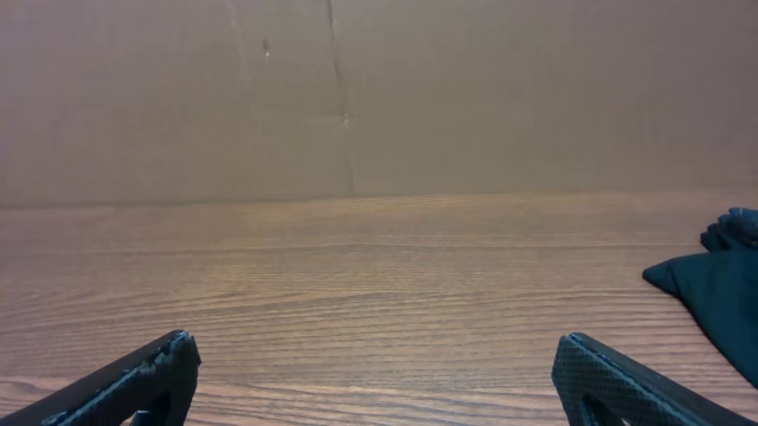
Say whether the dark garment located at [708, 278] is less than 20 cm from the pincer tips.
no
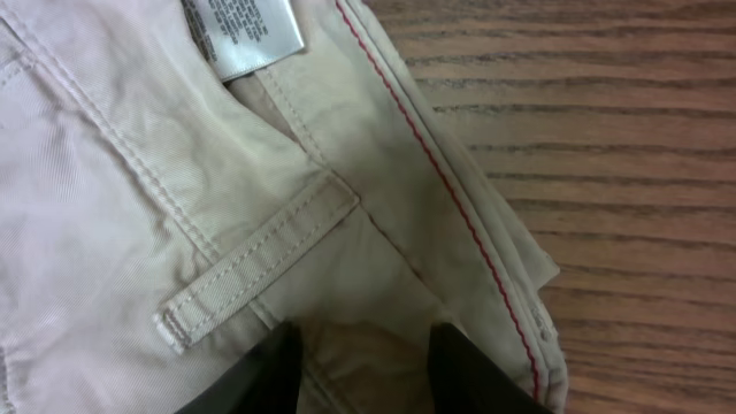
Say whether the white tag located at [246, 36] is less than 7 cm from the pincer tips.
no
